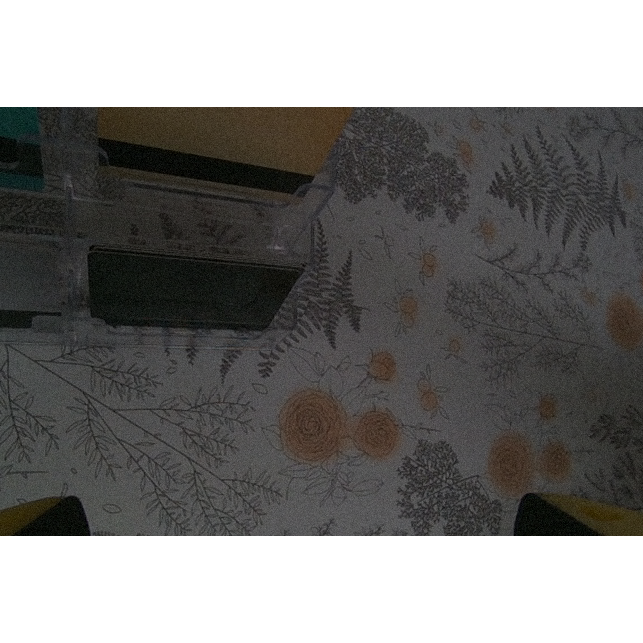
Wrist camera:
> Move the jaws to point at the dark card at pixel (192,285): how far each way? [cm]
Left 4.5 centimeters, up 1.6 centimeters.
